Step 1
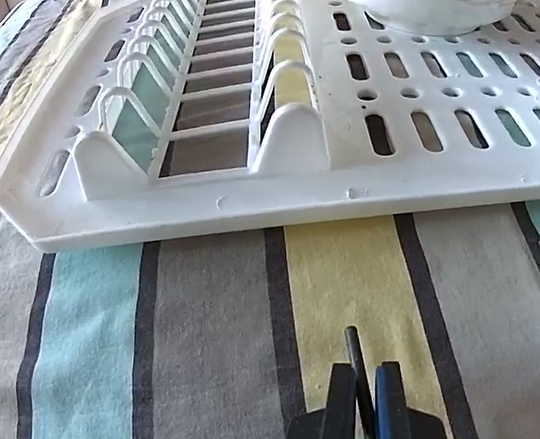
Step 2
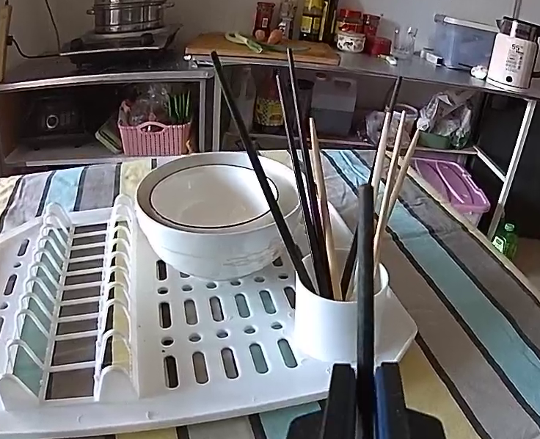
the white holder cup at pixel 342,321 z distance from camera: 30.3 cm
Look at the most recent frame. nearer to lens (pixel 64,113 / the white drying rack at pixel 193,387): the white drying rack at pixel 193,387
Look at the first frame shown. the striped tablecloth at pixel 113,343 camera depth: 15.6 cm
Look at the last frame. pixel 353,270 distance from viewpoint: 34.5 cm
